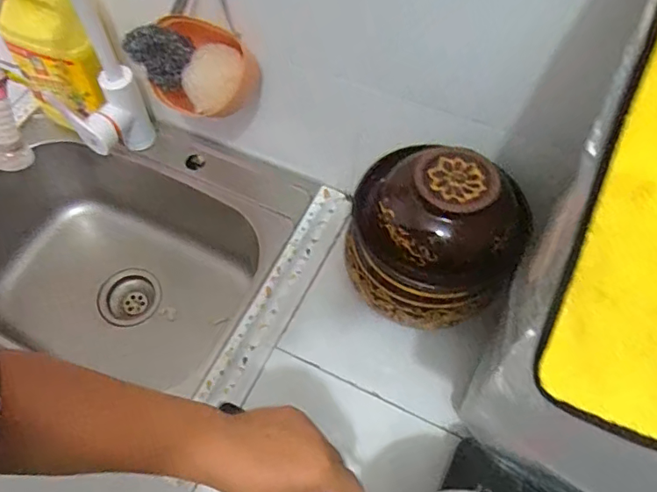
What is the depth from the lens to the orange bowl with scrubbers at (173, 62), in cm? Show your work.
Edges: (129, 59), (255, 59)
Physical size across the line of sight ≈ 14.5 cm
Size in the image = 255 − 129 = 126 px
Focal length ≈ 510 px
Distance = focal length × physical size ÷ size in the image = 510 × 14.5 ÷ 126 = 58.7 cm
